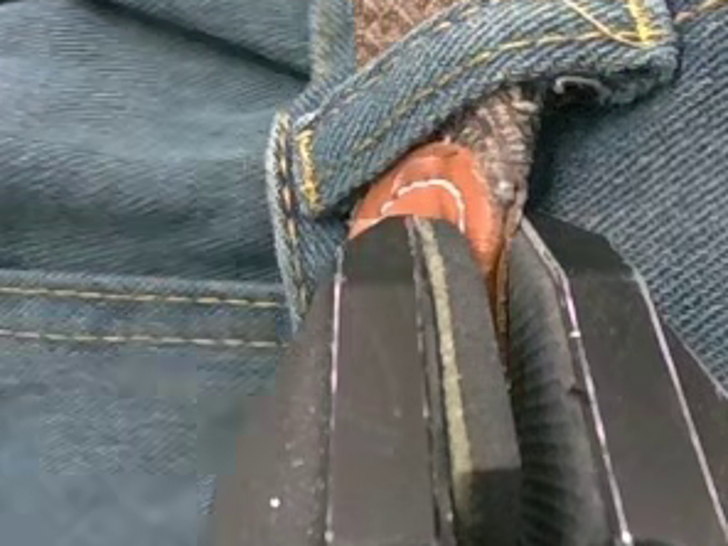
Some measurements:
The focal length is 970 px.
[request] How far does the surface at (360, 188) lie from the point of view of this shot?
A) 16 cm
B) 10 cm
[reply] B) 10 cm
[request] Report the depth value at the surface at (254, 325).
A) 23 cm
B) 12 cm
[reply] B) 12 cm
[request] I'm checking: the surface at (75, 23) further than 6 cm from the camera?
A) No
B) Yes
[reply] B) Yes
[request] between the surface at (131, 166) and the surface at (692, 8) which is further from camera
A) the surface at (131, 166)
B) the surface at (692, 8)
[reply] A) the surface at (131, 166)
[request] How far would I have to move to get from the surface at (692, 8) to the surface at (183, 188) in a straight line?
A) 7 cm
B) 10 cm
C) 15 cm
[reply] A) 7 cm
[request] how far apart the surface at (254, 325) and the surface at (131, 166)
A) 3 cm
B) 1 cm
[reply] A) 3 cm
